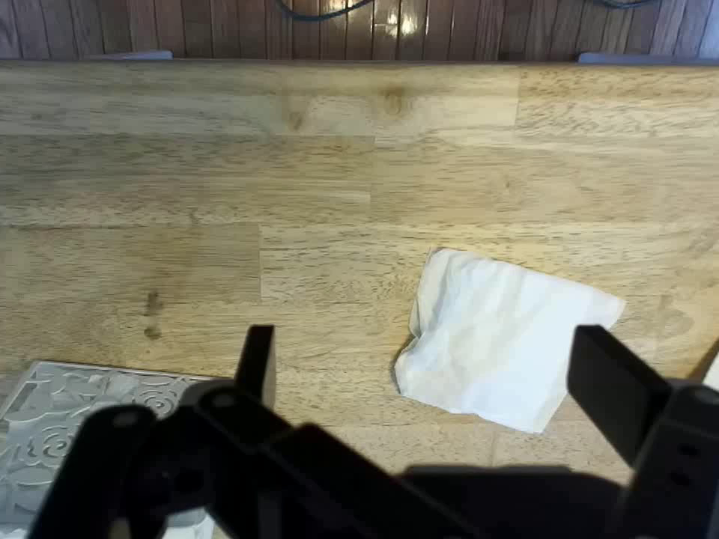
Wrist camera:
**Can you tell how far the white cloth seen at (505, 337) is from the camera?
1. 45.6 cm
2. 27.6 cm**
1. 45.6 cm

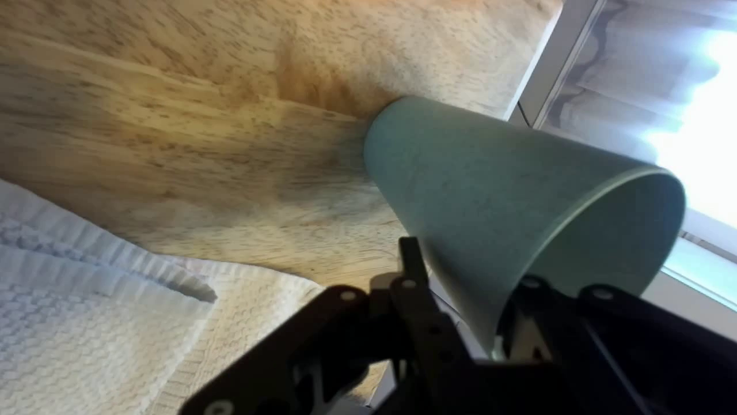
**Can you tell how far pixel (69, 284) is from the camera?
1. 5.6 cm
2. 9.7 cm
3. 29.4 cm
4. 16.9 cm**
4. 16.9 cm

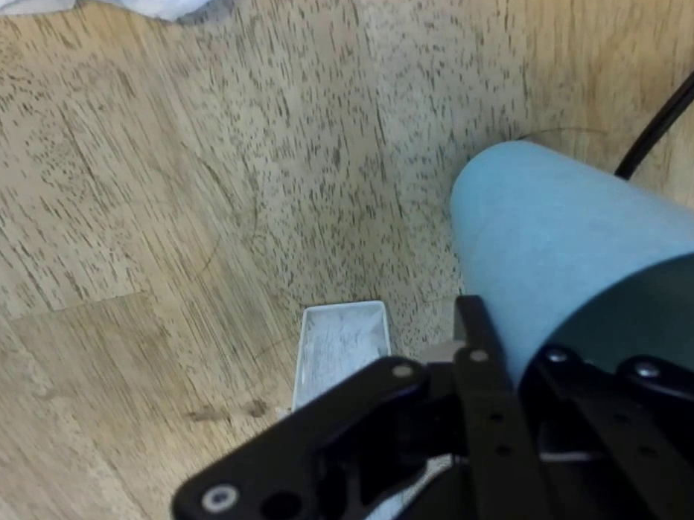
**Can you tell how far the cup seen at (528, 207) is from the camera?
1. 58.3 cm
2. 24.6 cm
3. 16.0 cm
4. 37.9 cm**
3. 16.0 cm

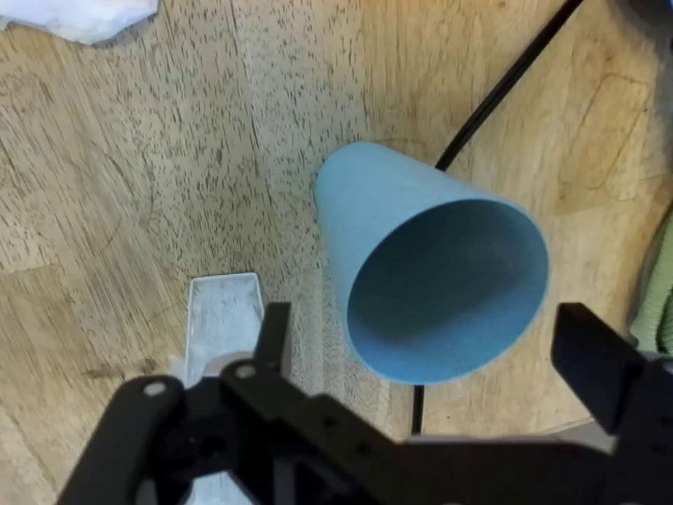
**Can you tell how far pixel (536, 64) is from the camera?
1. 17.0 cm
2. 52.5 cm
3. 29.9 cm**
3. 29.9 cm

